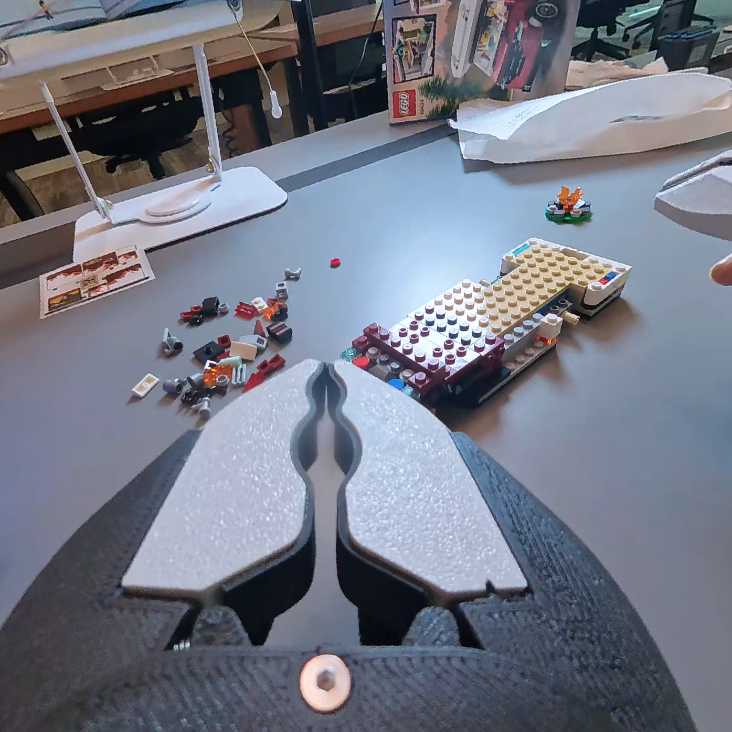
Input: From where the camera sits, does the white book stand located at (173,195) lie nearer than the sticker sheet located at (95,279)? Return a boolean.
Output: false
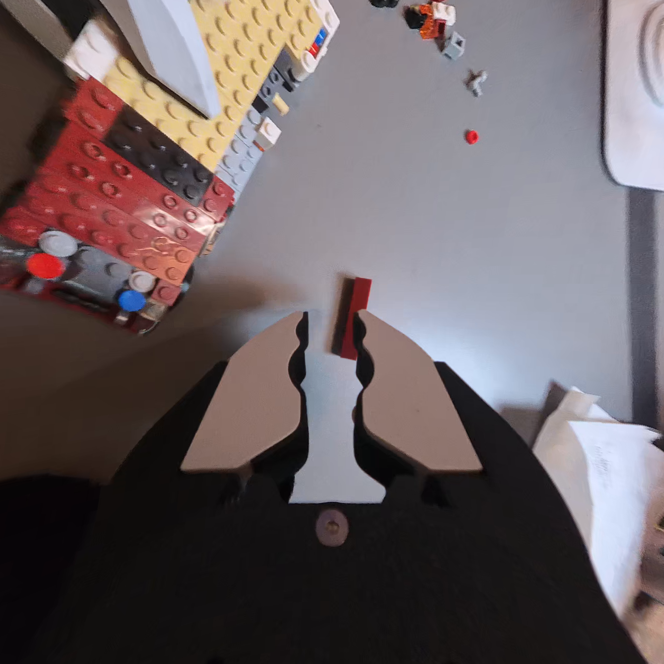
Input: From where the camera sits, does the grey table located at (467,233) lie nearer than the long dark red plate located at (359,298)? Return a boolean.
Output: false
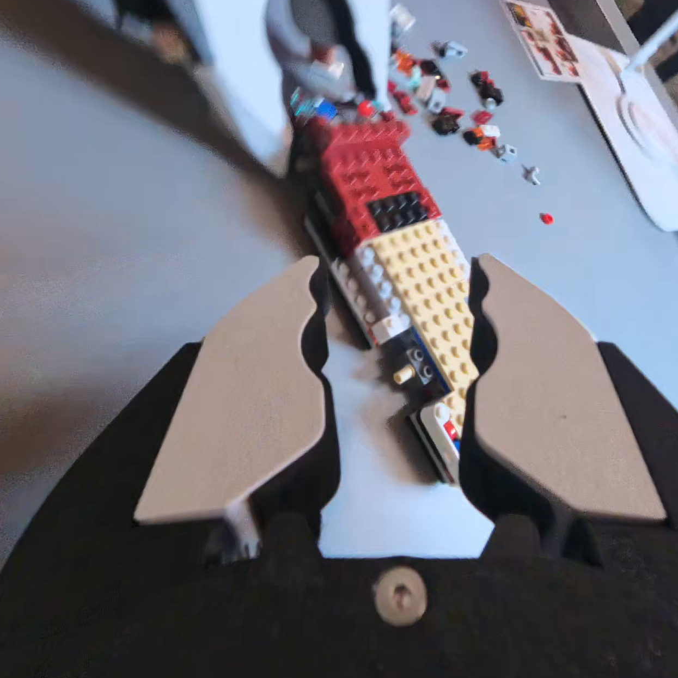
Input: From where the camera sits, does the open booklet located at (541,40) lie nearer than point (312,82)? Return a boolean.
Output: false
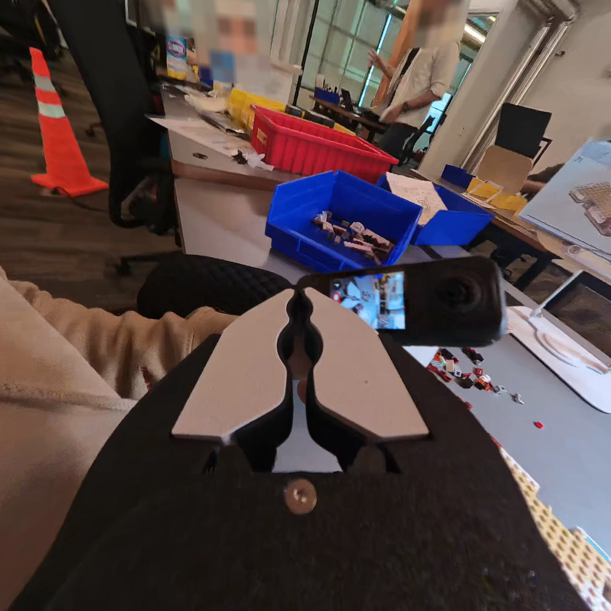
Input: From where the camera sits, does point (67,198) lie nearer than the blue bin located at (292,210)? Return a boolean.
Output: false
